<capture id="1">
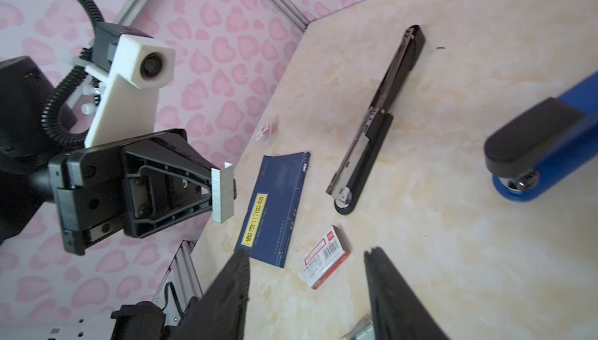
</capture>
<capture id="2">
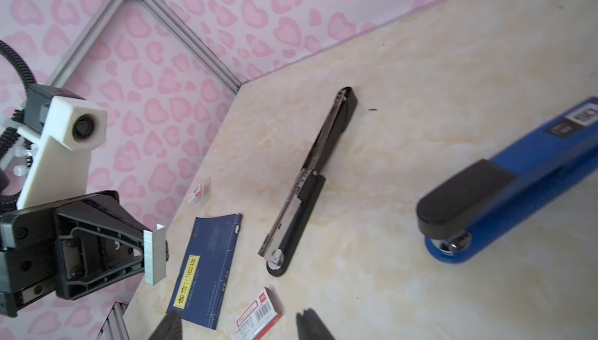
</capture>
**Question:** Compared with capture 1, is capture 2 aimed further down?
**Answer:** no

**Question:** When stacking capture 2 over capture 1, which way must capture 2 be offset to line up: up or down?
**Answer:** up

